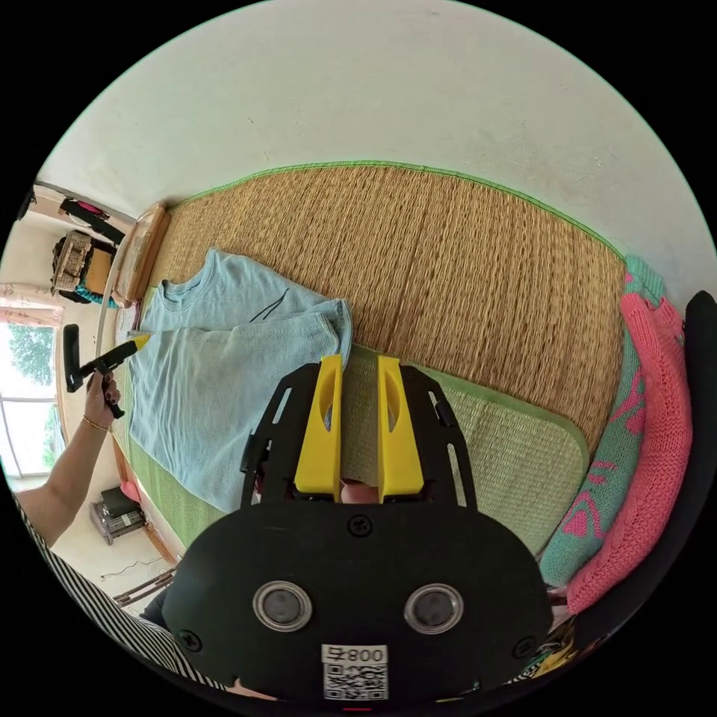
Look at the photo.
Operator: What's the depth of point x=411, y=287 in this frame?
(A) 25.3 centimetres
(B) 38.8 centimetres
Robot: A
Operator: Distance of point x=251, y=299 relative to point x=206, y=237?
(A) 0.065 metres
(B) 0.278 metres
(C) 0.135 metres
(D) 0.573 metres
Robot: B
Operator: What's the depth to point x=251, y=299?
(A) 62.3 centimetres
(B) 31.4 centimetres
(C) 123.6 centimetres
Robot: B
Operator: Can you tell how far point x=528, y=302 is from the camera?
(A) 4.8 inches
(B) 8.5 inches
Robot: B
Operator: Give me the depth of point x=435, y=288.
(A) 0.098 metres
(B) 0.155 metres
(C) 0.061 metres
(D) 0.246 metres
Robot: D
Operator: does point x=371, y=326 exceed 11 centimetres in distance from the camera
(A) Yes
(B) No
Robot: A
